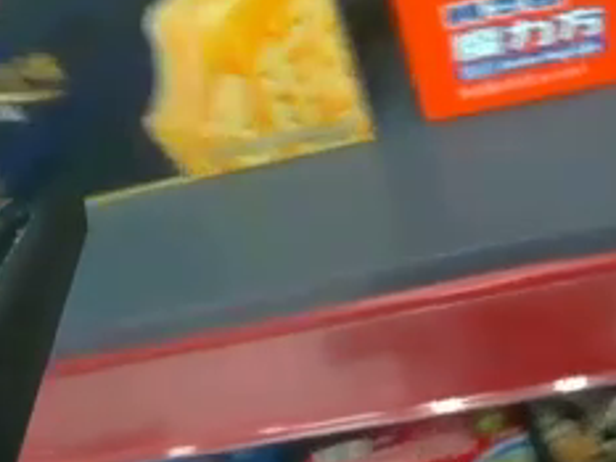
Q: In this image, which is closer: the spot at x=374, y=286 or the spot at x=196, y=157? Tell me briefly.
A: It looks like the spot at x=374, y=286 is nearer.
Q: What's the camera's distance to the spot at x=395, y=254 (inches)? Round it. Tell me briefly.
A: 11 in from the camera.
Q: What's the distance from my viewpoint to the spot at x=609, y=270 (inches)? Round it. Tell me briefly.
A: It's roughly 10 in from the lens.
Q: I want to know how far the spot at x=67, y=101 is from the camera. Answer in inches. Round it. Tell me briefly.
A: I'd say 12 in.
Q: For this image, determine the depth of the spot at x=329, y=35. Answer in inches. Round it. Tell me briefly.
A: Approximately 11 in.
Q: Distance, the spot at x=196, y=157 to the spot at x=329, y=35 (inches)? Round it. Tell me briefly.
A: Roughly 3 in.
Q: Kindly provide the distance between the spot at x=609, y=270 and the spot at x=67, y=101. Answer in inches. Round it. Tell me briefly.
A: roughly 7 in
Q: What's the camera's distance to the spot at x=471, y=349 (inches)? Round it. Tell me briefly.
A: Looks like 10 in.
